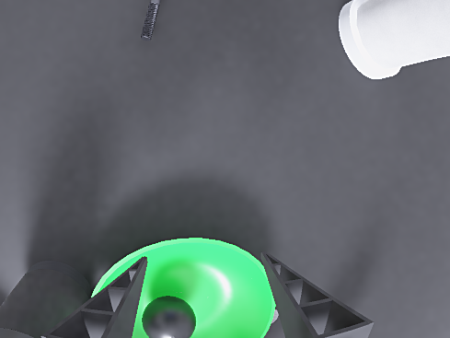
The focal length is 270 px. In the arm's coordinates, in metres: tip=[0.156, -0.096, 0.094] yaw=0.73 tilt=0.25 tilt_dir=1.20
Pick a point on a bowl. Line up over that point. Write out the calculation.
Bowl: pixel (212, 292)
Where the gripper would land: (194, 242)
Offset right in the image: about 0.017 m
Offset up in the image: about -0.060 m
Image right, in the arm's axes = (cos(yaw), sin(yaw)) = (cos(0.73), sin(0.73)) = (0.745, 0.667)
Image up, in the arm's axes = (-sin(yaw), cos(yaw)) = (-0.667, 0.745)
Move = offset right * image right + offset up * image up = 0.017 * (0.745, 0.667) + (-0.060) * (-0.667, 0.745) = (0.053, -0.033) m
Target = tip + move = (0.156, -0.096) + (0.053, -0.033) = (0.209, -0.129) m
Length of the move = sqrt(0.053^2 + (-0.033)^2) = 0.062 m
Lined up before moving (within 0.02 m)? 0.062 >= 0.02, so no
